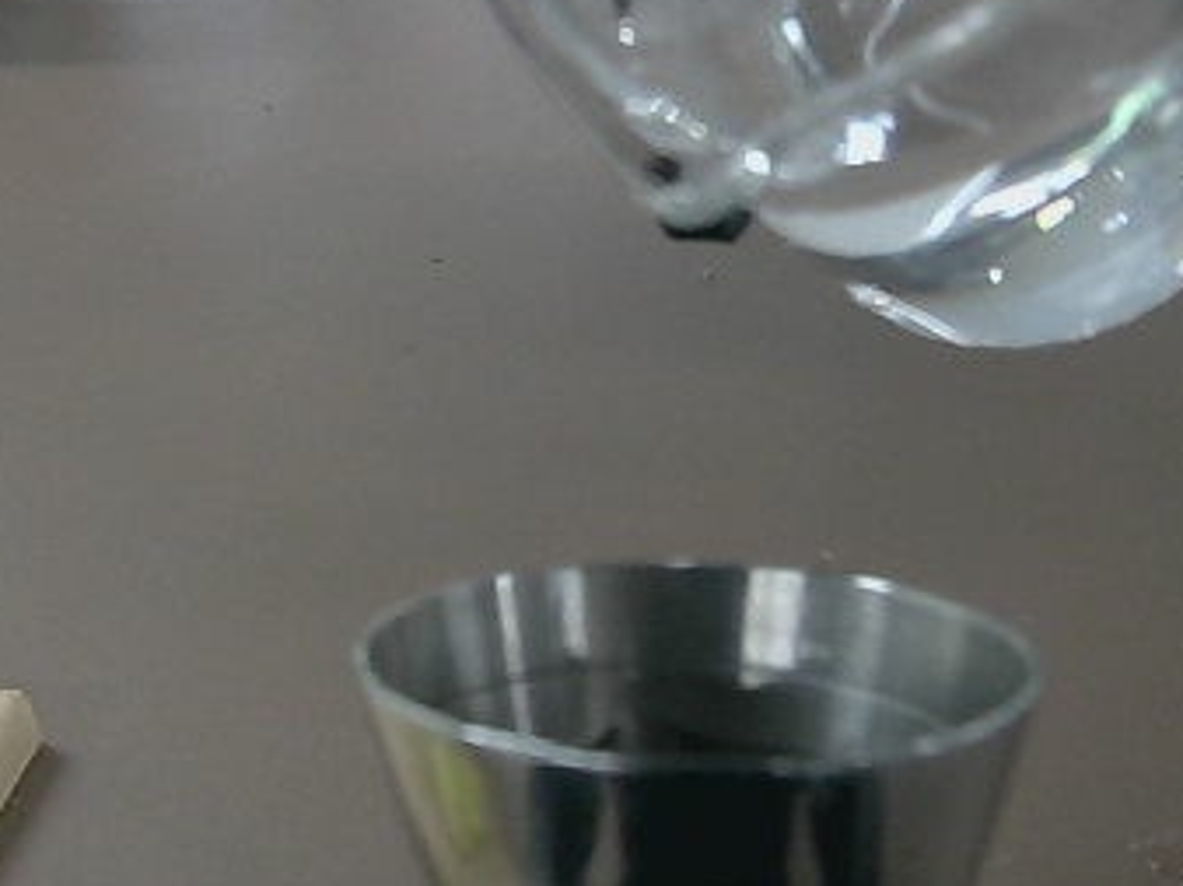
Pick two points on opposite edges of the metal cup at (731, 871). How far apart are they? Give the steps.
True span: about 3.6 cm
Opposite edges: (428, 871), (974, 871)
Span in the image = 974 - 428 = 546 px
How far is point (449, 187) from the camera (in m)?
0.60
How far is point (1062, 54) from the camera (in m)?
0.11
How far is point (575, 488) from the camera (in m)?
0.44
